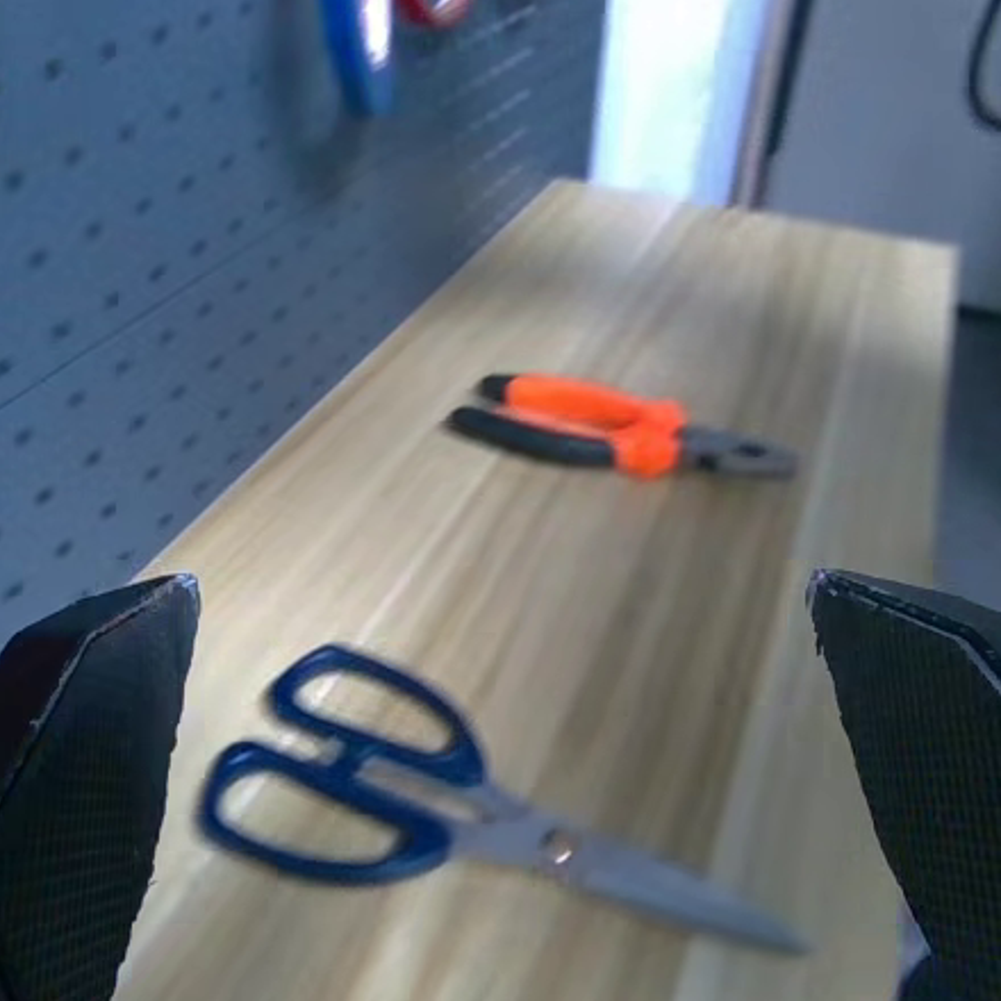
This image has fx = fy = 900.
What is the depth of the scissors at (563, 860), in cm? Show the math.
True size ≈ 15.7 cm
Edge pixels: (311, 758), (787, 952)
Size in pixels = √((787 - 311)² + (952 - 758)²) = 514 px
Distance from the camera = focal length × true size / size in pixels = 900 × 15.7 / 514 = 27.5 cm
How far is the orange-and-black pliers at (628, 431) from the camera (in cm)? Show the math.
True size ≈ 14.9 cm
Edge pixels: (488, 407), (795, 460)
Size in pixels = √((795 - 488)² + (460 - 407)²) = 312 px
Distance from the camera = focal length × true size / size in pixels = 900 × 14.9 / 312 = 43.0 cm
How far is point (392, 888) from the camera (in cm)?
27.4
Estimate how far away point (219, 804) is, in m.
0.29
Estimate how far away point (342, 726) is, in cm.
30.9
